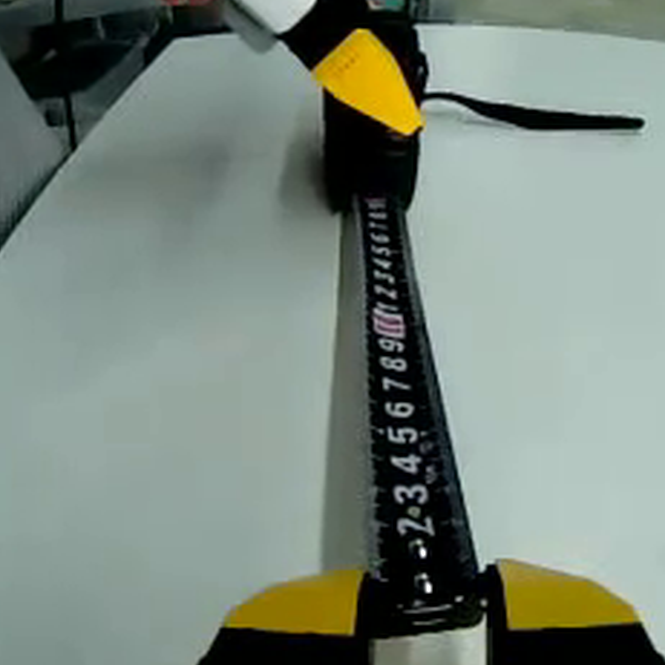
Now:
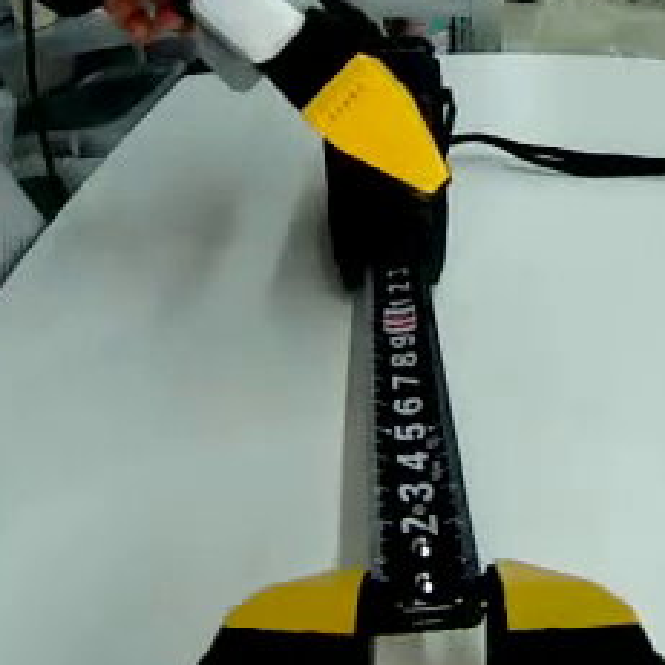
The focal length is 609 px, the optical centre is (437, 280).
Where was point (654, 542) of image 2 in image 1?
[588, 381]
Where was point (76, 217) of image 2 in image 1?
[88, 156]
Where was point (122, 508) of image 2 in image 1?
[162, 366]
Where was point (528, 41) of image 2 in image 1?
[478, 23]
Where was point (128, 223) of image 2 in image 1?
[139, 159]
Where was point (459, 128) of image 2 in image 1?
[430, 86]
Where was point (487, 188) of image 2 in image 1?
[457, 138]
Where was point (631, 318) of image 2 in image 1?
[567, 229]
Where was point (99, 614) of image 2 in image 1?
[146, 446]
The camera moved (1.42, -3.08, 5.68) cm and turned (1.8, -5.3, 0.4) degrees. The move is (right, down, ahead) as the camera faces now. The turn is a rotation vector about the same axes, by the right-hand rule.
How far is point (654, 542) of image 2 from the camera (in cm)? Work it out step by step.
In image 1: (588, 381)
Lens distortion: too large to triangulate
Depth ~ 15.4 cm
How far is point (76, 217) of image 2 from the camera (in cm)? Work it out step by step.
In image 1: (88, 156)
Lens distortion: too large to triangulate
Depth ~ 29.4 cm
